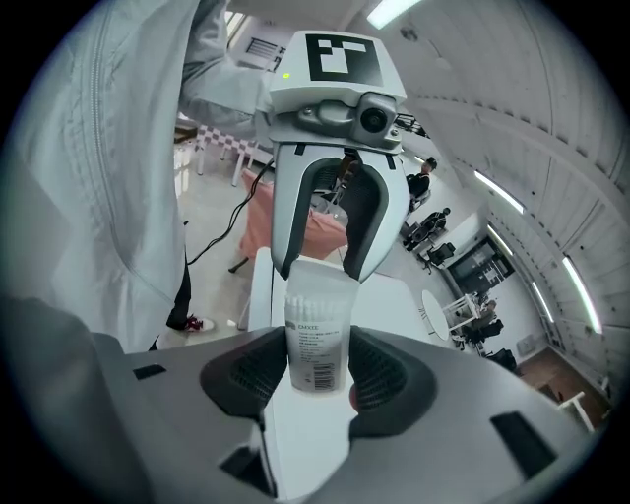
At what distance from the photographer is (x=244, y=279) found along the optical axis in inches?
52.14

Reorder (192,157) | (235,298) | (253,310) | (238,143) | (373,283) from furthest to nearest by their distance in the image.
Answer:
(192,157)
(238,143)
(235,298)
(373,283)
(253,310)

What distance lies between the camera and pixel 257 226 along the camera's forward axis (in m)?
0.72

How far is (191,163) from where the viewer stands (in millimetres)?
1853

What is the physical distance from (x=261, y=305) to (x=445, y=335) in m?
1.60

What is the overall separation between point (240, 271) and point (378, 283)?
4.073ft

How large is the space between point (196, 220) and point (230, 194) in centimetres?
71.1

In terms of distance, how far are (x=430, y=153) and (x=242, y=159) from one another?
5925 mm

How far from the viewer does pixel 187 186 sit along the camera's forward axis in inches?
61.80

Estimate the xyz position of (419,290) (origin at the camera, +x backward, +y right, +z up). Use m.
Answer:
(-3.125, 2.410, -0.859)

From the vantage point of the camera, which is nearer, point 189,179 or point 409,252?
point 189,179

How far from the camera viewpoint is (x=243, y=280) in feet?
4.31

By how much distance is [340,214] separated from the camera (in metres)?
3.17

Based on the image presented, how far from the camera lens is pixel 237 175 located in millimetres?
1880

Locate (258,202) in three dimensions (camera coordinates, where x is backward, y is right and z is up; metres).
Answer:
(-0.621, -0.269, 0.235)

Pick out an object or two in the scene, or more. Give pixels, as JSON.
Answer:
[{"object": "clear plastic cotton swab container", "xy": [318, 335]}]

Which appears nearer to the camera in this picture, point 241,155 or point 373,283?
point 373,283

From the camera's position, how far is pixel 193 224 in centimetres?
134.1
